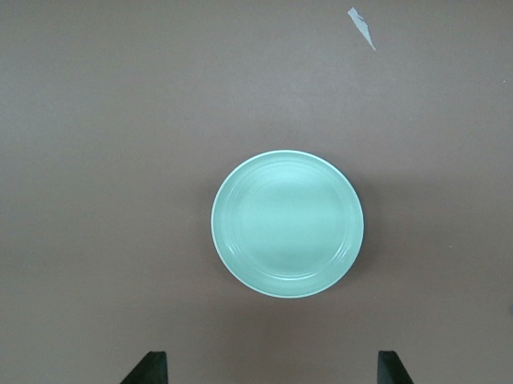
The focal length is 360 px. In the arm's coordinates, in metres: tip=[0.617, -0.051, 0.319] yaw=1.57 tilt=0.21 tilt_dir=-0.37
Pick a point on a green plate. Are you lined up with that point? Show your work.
Green plate: pixel (288, 213)
Where the gripper would land: (306, 203)
Error right in the image ~ -0.024 m
Error up in the image ~ -0.013 m
Image right, in the arm's axes = (cos(yaw), sin(yaw)) = (cos(1.57), sin(1.57)) = (0.001, 1.000)
Image up, in the arm's axes = (-sin(yaw), cos(yaw)) = (-1.000, 0.001)
Move = error right * image right + error up * image up = -0.024 * (0.001, 1.000) + (-0.013) * (-1.000, 0.001) = (0.013, -0.024) m
Target = tip + move = (0.617, -0.051) + (0.013, -0.024) = (0.630, -0.075) m
Distance to move = sqrt(0.013**2 + (-0.024)**2) = 0.027 m
Lined up (within 0.02 m)? 0.027 >= 0.02, so no
